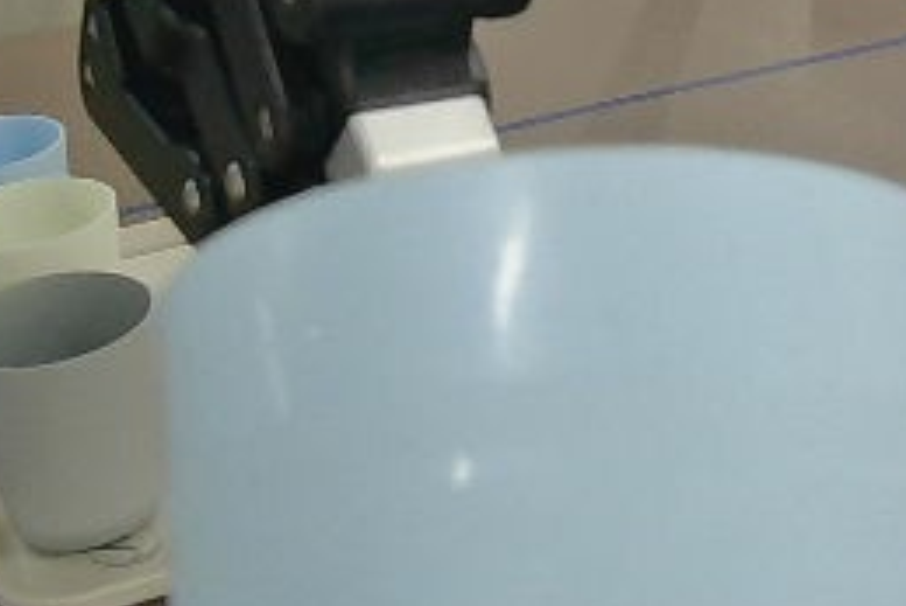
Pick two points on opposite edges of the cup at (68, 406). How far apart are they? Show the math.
Physical span ≈ 9.9 cm
Edge pixels: (35, 282), (106, 542)
Span in the image = √((106 - 35)² + (542 - 282)²) = 270 px
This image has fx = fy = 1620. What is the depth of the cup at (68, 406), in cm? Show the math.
Distance = focal length · physical span / span in the image = 1620 · 9.9 / 270 = 59.4 cm
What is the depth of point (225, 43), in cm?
20.5
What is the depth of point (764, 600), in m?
0.122
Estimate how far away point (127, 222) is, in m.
0.873
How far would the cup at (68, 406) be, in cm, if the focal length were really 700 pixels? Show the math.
Distance = focal length · physical span / span in the image = 700 · 9.9 / 270 = 25.7 cm
